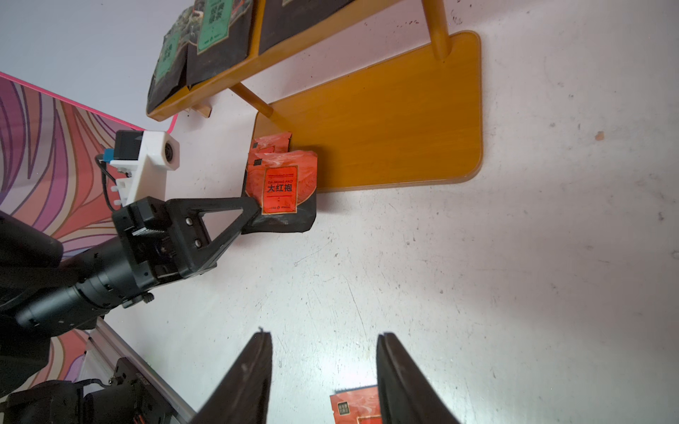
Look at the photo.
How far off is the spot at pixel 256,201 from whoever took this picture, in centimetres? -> Roughly 25.3 cm.
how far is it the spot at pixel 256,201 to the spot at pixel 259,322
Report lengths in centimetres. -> 14.2 cm
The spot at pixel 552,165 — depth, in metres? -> The spot at pixel 552,165 sits about 0.174 m away.
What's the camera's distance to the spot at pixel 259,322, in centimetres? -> Roughly 29.0 cm from the viewpoint.
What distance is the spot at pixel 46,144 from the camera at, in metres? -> Looks like 0.508 m.
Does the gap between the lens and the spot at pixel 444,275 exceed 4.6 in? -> Yes
